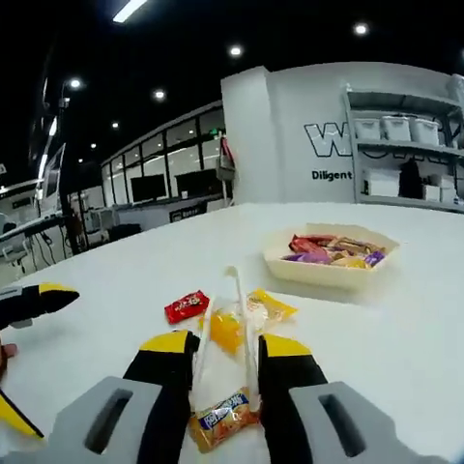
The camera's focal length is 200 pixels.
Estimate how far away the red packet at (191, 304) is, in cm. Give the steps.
Physical span ≈ 4.4 cm
Edges: (166, 315), (208, 298)
Span in the image = sqrt((208 - 166)^2 + (315 - 298)^2) = 45 px
Depth = focal length * physical span / span in the image = 200 * 4.4 / 45 = 19.6 cm
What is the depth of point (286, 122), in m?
2.295
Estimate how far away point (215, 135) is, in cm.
343.5
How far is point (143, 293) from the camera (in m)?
0.242
